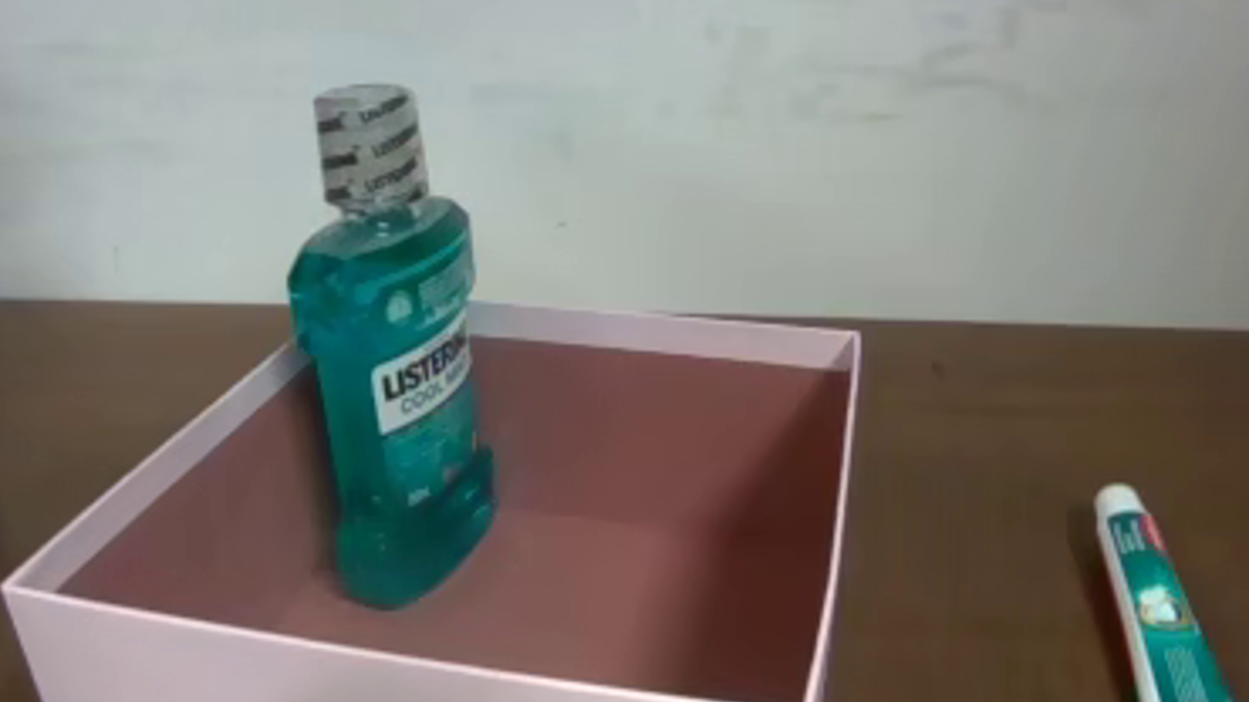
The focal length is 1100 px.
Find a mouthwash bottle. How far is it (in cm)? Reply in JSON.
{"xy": [383, 271], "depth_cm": 33.7}
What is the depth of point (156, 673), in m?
0.251
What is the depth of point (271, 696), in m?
0.246
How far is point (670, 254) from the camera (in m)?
0.622
